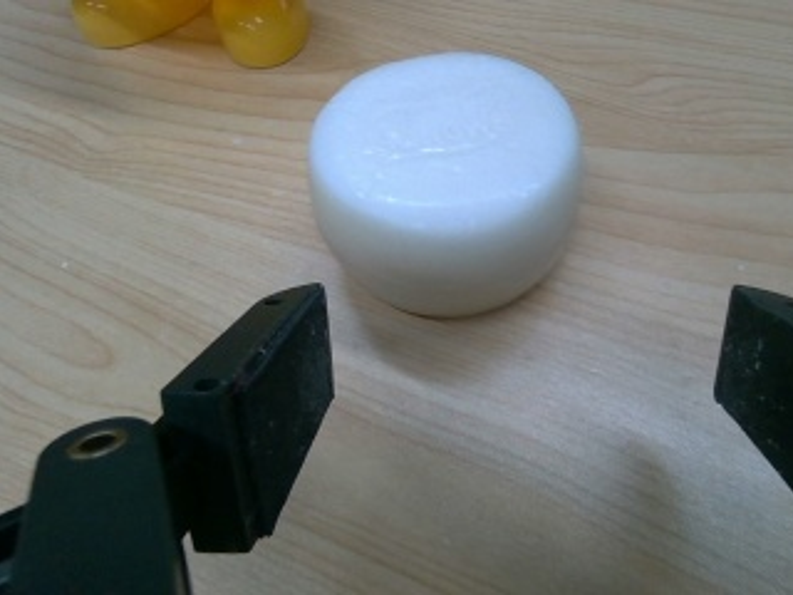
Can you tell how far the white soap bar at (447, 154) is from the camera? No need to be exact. 12 cm
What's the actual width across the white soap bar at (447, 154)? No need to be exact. 6 cm
